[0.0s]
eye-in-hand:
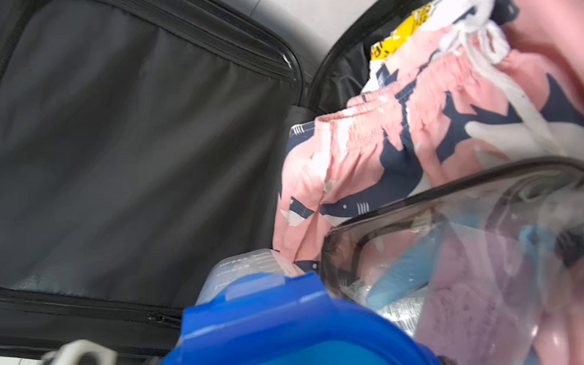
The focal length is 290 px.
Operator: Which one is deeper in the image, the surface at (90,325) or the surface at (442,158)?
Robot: The surface at (90,325)
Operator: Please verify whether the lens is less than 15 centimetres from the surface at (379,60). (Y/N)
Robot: N
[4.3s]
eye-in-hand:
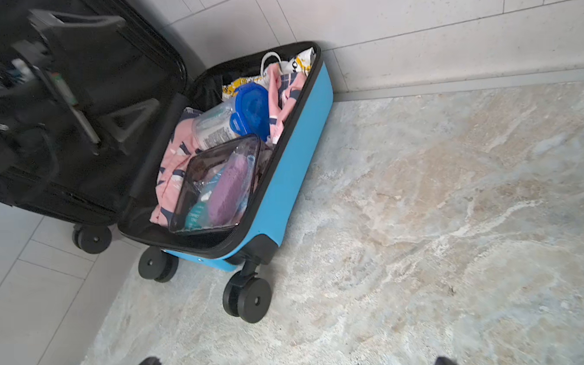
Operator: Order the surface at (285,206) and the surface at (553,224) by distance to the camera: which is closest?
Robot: The surface at (553,224)
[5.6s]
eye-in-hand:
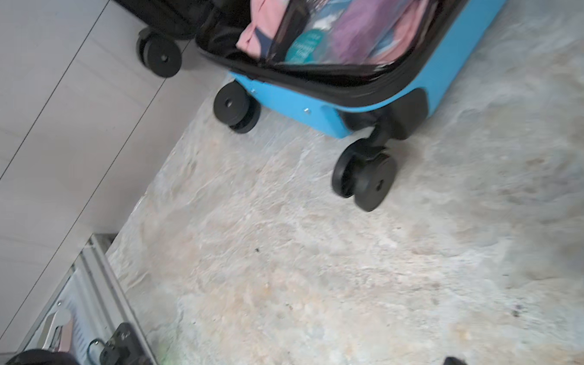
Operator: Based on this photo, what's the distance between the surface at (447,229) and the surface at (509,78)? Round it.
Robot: 16 centimetres
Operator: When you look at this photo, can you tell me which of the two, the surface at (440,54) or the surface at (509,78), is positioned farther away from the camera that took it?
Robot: The surface at (509,78)
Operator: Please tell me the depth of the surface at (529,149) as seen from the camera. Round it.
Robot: 27 centimetres
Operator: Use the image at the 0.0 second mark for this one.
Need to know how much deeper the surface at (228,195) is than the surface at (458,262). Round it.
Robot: 22 centimetres
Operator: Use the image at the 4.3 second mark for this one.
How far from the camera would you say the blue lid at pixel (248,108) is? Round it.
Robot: 47 centimetres
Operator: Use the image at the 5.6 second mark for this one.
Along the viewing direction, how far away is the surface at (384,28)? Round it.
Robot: 29 centimetres
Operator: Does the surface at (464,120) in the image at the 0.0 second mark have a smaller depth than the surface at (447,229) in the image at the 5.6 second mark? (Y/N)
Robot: Y
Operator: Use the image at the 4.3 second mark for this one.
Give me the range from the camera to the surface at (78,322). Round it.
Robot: 60 centimetres
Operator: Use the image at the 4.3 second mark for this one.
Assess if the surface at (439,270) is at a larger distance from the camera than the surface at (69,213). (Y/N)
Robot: N
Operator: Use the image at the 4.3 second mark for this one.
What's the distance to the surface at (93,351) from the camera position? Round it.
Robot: 55 centimetres
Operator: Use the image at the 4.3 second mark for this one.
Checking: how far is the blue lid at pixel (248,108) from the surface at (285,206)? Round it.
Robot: 16 centimetres
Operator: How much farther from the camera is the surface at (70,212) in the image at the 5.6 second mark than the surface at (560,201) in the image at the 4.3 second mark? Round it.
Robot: 23 centimetres
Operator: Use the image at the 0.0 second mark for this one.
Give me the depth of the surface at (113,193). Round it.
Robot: 31 centimetres
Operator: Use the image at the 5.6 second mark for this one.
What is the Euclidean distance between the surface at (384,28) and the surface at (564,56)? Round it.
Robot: 17 centimetres
